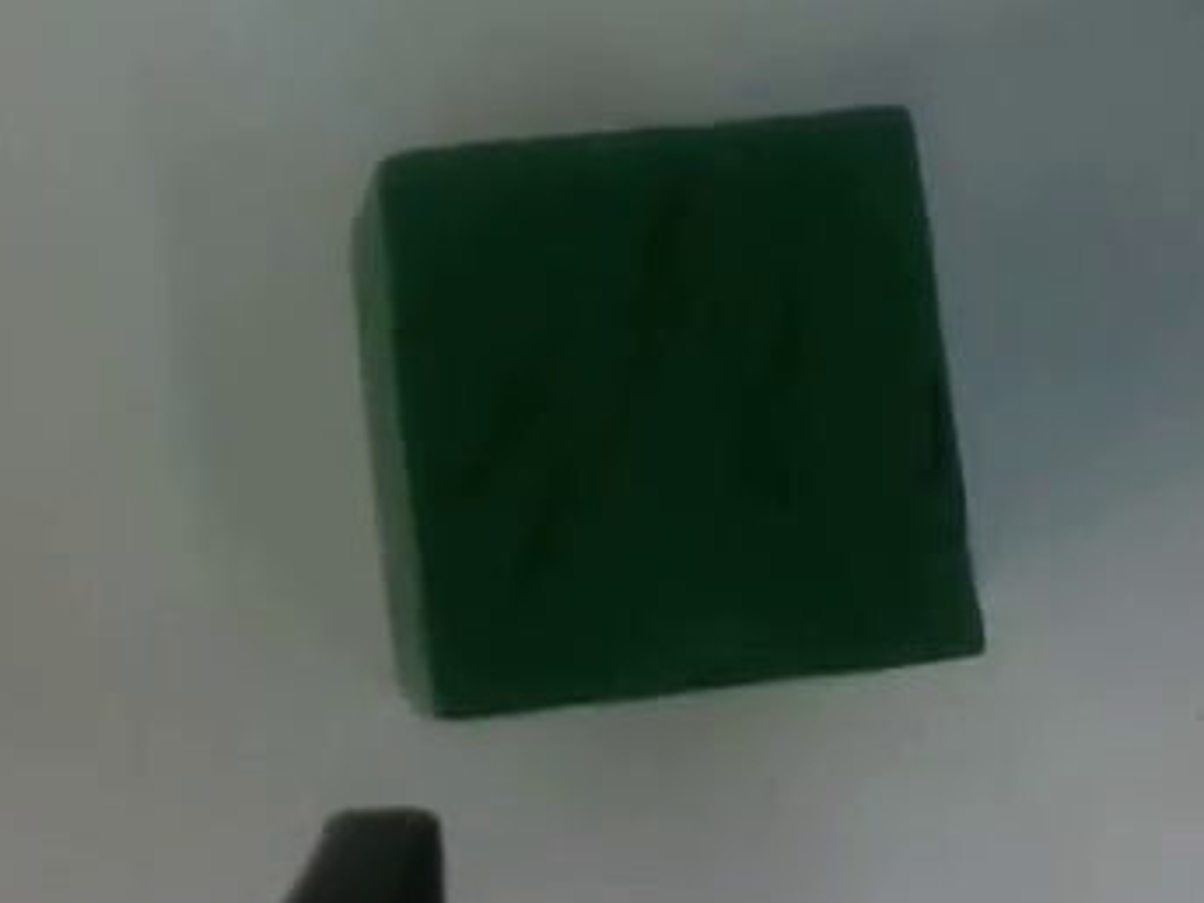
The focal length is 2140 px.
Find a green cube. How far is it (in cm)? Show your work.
Location: (656, 372)
Opposite edges: (626, 136), (695, 688)
Size in the image = √((695 - 626)² + (688 - 136)²) = 556 px
Real size ≈ 4.9 cm
Distance = focal length × real size / size in the image = 2140 × 4.9 / 556 = 18.9 cm
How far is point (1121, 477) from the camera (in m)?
0.243
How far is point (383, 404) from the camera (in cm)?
20.9
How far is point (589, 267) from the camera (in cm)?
19.0
